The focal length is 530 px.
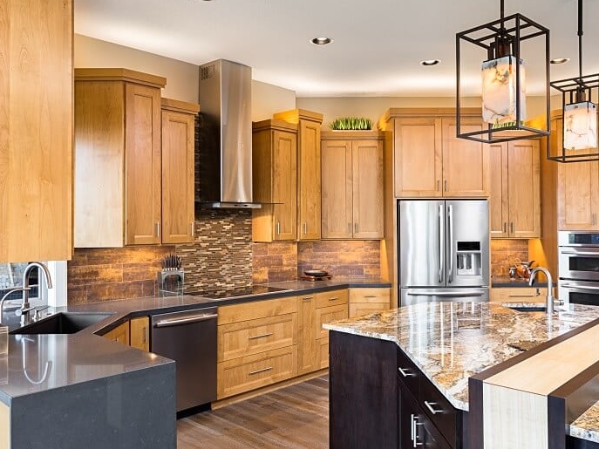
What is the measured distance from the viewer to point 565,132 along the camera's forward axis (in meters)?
2.95

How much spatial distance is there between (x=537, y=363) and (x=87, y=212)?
312 centimetres

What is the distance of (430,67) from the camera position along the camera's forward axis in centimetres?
501

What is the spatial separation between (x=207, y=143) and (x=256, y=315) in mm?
1581

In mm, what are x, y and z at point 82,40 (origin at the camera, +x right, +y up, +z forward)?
(-1650, 1398, 4053)

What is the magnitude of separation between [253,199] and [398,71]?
1848mm

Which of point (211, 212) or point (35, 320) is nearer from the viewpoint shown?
point (35, 320)

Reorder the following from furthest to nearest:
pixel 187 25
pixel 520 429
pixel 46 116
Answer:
pixel 187 25
pixel 46 116
pixel 520 429

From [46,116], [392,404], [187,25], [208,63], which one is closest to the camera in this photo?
[46,116]

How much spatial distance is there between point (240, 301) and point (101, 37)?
2.33 meters

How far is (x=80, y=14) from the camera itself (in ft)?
12.0

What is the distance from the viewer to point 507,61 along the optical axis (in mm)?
2184

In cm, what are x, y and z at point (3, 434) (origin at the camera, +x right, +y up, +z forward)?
(-101, -72, 181)

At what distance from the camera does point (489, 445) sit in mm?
1393

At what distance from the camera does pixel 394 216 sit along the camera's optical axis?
17.6 ft

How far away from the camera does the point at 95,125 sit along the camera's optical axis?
3785 millimetres

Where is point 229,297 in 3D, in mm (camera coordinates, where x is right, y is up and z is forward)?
(-561, -588, 4282)

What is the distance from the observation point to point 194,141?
4.67 meters

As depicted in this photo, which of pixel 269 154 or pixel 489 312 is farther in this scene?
pixel 269 154

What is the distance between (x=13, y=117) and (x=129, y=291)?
7.75 feet

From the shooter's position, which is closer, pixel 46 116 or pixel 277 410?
pixel 46 116

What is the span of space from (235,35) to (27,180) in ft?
7.90

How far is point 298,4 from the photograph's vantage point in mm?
3529
